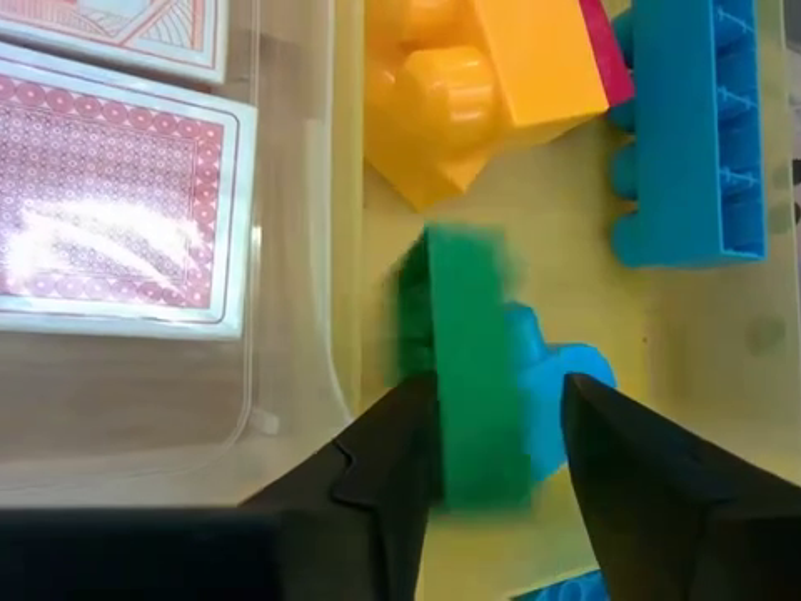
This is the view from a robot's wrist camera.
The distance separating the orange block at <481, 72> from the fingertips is 0.087 meters.
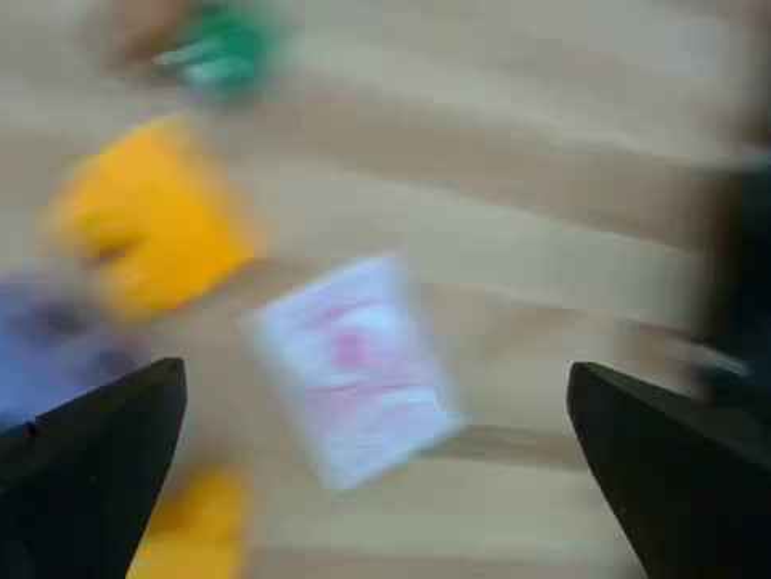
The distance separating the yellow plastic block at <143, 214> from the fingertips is 0.127 meters.
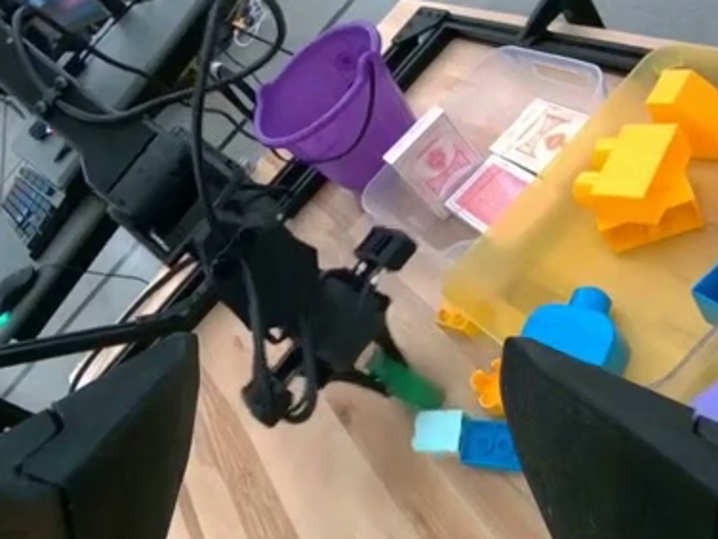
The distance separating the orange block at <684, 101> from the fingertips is 0.432 meters.
